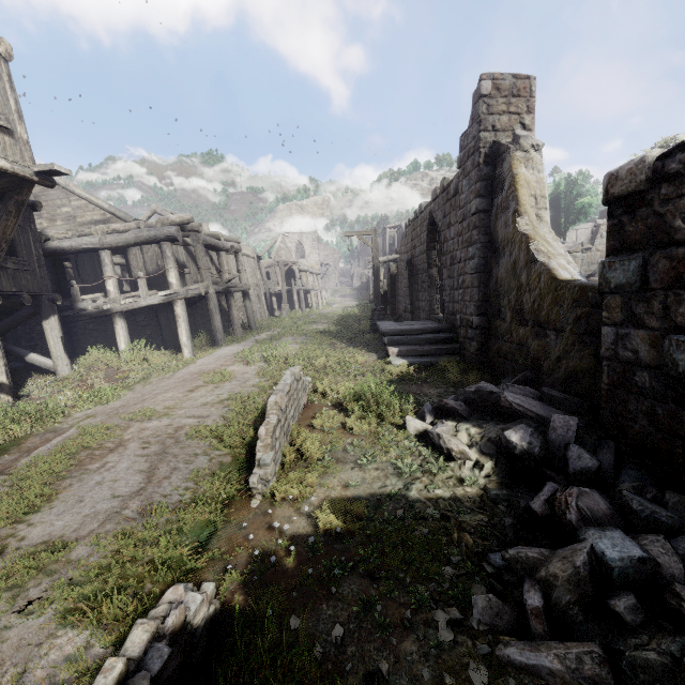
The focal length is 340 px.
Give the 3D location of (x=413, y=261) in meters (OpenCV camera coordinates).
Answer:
(3.47, -3.94, 16.72)

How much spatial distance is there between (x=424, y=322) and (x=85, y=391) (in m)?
11.6

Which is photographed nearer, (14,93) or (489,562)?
(489,562)

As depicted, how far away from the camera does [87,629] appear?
9.36ft

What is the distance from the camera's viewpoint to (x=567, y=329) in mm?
5578

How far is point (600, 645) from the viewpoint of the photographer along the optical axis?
2572 millimetres

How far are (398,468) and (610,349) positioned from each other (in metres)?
3.19

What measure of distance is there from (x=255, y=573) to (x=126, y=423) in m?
4.86

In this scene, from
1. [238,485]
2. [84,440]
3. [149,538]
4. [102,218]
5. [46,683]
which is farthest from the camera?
[102,218]

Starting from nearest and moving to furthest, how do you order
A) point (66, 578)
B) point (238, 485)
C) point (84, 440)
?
point (66, 578)
point (238, 485)
point (84, 440)

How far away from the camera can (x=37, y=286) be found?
10.6 meters

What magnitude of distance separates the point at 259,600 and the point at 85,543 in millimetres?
2068

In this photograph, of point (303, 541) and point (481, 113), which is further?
point (481, 113)

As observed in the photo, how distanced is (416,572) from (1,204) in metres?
11.2

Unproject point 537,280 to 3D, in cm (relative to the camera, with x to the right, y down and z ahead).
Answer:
(365, -115, 640)

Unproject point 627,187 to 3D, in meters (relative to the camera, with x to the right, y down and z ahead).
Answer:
(3.21, -1.74, 3.86)

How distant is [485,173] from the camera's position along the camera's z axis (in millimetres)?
8164

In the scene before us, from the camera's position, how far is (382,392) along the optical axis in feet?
21.3

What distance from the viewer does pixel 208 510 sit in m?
4.23

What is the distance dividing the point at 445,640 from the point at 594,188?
4290 centimetres

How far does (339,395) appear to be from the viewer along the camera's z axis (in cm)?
779

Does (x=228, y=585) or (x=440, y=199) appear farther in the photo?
(x=440, y=199)

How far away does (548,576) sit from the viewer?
2.90 meters
